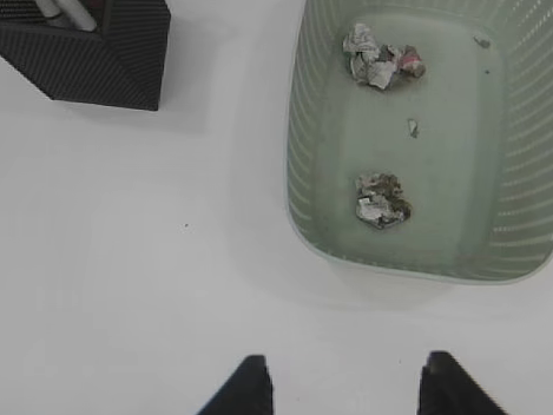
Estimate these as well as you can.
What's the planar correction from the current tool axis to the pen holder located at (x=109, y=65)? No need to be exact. Left: 13 cm, then up: 3 cm
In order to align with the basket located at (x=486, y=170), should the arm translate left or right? Right
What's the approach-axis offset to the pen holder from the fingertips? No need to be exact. 24 cm
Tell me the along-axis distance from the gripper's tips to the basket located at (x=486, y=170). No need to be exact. 28 cm
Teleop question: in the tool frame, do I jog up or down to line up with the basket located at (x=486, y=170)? Down
